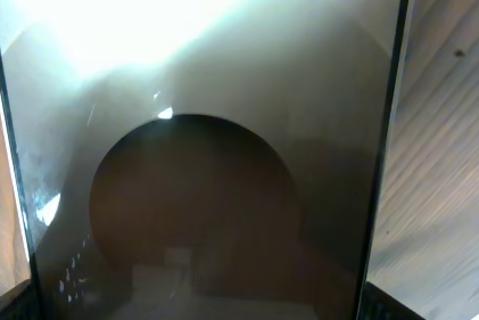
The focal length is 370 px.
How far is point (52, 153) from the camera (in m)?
0.08
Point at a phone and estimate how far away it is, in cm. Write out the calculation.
Location: (197, 80)
Edge pixels: (13, 170), (381, 170)
Span in pixels = 381 - 13 = 368 px
True span ≈ 7.9 cm
Depth = focal length * true span / span in pixels = 370 * 7.9 / 368 = 7.9 cm
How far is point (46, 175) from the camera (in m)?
0.08
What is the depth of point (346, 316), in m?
0.09
